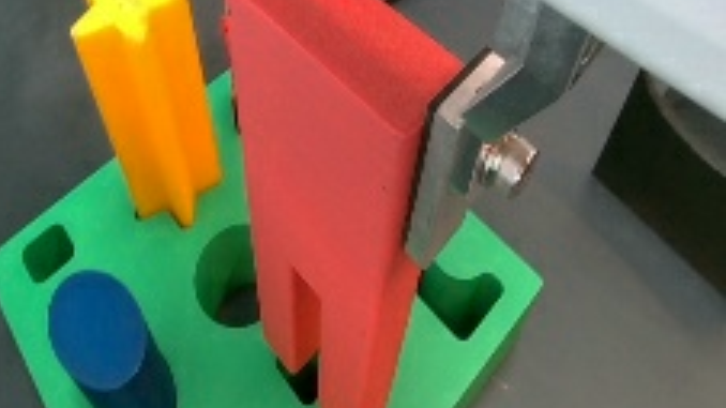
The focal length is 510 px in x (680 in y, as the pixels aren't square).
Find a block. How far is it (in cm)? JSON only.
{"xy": [136, 46], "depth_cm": 22.2}
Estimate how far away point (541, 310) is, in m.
0.322
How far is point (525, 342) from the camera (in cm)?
31.3
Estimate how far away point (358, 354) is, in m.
0.173
